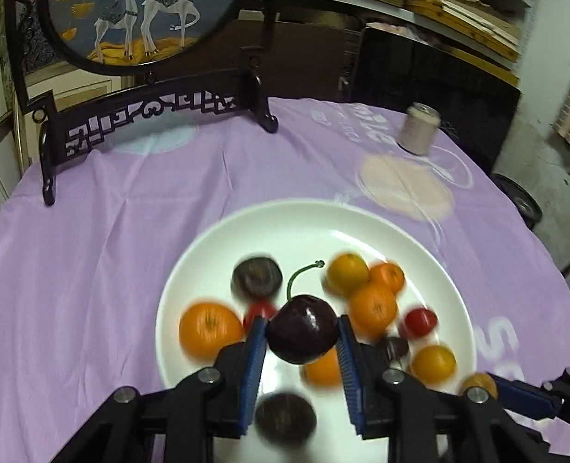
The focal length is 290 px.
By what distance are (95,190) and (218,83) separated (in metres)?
0.26

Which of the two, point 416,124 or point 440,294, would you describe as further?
point 416,124

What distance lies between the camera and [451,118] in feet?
3.63

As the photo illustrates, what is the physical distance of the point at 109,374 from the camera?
0.551ft

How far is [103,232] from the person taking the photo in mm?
259

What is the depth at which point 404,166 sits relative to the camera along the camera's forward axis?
43.3cm

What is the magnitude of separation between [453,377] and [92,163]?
0.51m

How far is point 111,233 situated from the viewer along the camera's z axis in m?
0.26

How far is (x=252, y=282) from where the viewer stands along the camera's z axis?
0.701 feet

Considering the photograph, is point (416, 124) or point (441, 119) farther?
point (441, 119)

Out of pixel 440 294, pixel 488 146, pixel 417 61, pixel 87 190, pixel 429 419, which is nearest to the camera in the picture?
pixel 429 419

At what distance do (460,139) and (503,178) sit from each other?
13.26 inches

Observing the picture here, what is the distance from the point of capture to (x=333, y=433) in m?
0.16

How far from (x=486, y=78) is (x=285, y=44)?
954 millimetres

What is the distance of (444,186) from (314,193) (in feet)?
0.77

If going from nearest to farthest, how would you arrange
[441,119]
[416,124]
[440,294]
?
1. [440,294]
2. [416,124]
3. [441,119]

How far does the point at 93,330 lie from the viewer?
0.622 feet

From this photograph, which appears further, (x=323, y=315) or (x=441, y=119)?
(x=441, y=119)

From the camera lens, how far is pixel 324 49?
37.38 inches

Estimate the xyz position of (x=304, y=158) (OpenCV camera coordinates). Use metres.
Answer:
(0.029, -0.107, 0.410)

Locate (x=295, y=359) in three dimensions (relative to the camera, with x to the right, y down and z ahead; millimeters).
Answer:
(4, 51, 105)

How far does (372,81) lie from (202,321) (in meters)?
1.13

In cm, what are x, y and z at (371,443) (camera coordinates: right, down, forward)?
(6.0, 15.0, 15.3)
